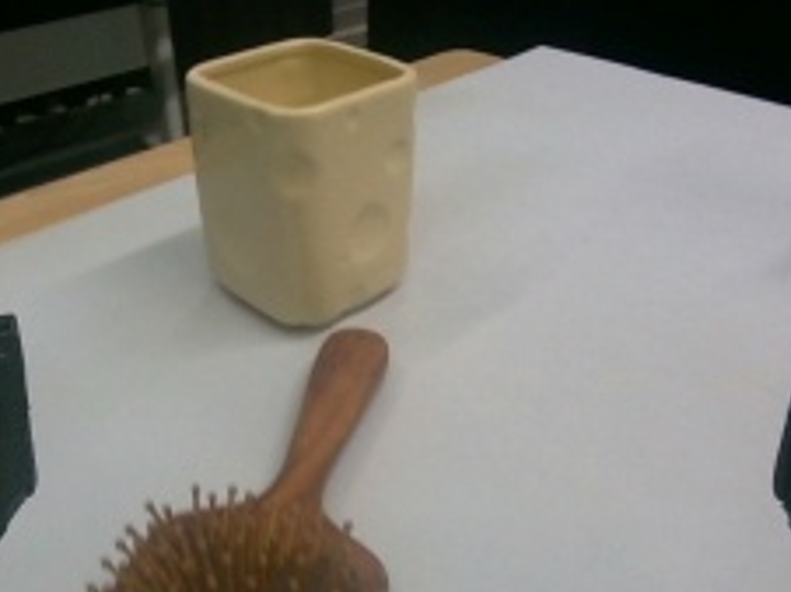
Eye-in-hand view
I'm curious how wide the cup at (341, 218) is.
about 9.9 cm
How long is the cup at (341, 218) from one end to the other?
about 14.0 cm
